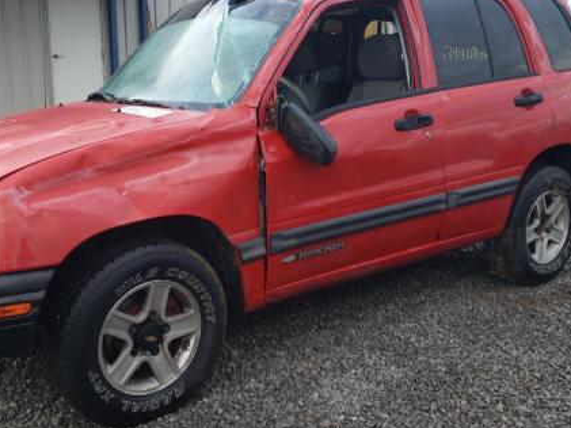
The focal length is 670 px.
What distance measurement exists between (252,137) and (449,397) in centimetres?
149

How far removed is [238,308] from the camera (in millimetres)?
3233

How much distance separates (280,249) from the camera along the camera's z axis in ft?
10.5

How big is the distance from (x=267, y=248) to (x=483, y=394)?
3.91 feet

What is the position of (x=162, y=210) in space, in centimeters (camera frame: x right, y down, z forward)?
(-51, -1, 278)

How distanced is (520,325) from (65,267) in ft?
8.45

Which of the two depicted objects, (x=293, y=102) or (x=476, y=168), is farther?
(x=476, y=168)

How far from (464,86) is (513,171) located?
65cm

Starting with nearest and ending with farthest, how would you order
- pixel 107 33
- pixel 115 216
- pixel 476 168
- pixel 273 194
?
1. pixel 115 216
2. pixel 273 194
3. pixel 476 168
4. pixel 107 33

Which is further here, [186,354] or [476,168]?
[476,168]

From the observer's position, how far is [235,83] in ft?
10.6

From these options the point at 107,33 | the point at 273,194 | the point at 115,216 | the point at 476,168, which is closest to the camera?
the point at 115,216

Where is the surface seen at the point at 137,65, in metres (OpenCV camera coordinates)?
(-0.87, -0.88, 3.93)

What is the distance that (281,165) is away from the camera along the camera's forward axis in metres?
3.14

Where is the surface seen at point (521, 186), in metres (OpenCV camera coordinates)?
(1.50, -0.18, 4.36)

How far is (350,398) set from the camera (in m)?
3.09

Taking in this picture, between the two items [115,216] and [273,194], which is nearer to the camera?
[115,216]

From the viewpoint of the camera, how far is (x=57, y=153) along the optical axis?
262cm

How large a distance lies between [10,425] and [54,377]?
0.40 m

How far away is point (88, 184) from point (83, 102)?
136cm

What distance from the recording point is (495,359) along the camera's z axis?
3.49 metres

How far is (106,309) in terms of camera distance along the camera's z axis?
265 cm

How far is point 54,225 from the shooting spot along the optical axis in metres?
2.52
